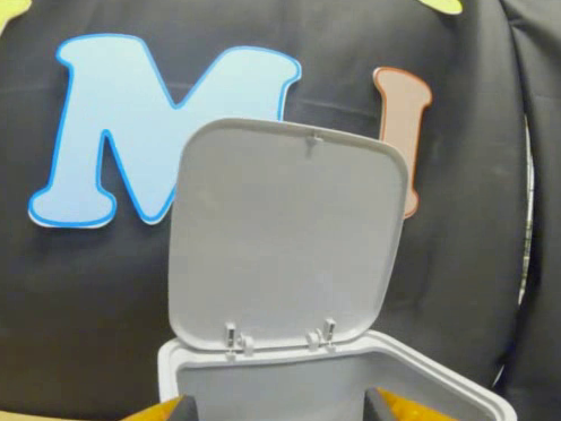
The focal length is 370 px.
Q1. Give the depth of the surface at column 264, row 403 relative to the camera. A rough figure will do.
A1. 29 centimetres

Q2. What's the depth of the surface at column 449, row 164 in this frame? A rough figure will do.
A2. 75 centimetres

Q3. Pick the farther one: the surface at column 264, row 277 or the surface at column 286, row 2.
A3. the surface at column 286, row 2

